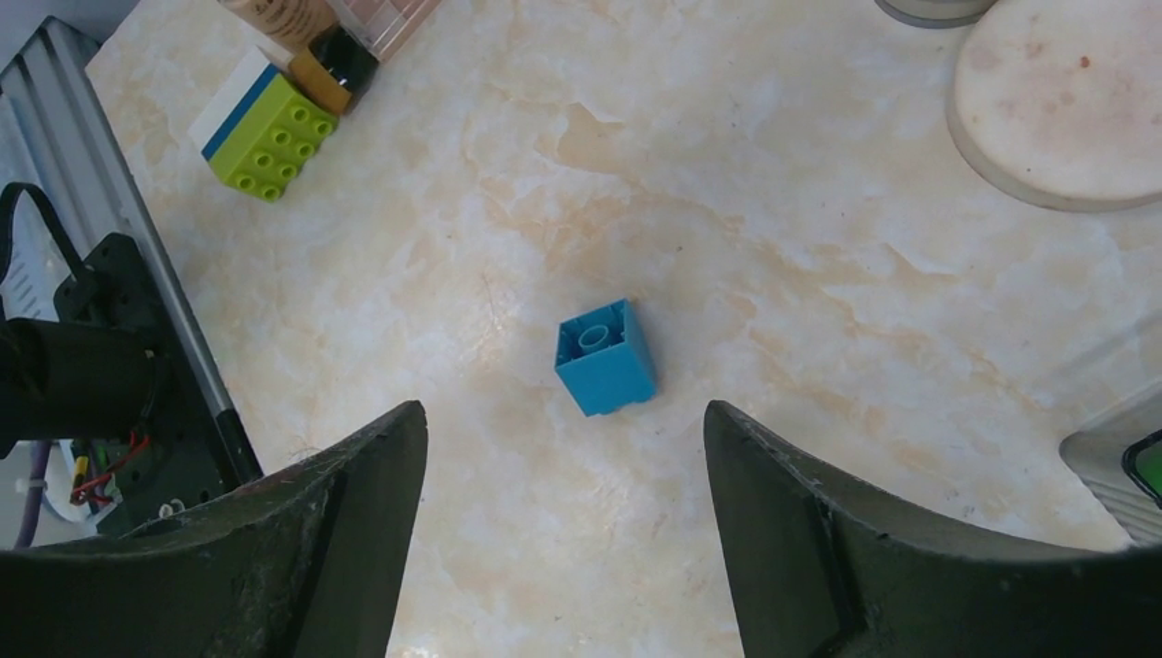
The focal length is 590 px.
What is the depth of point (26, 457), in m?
0.379
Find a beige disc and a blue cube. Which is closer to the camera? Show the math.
Beige disc: pixel (1054, 103), depth ≈ 19.9 cm
Blue cube: pixel (607, 376), depth ≈ 23.1 cm
Depths: 19.9 < 23.1
Closer to the camera: beige disc
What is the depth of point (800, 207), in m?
0.237
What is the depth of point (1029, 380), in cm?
20.2
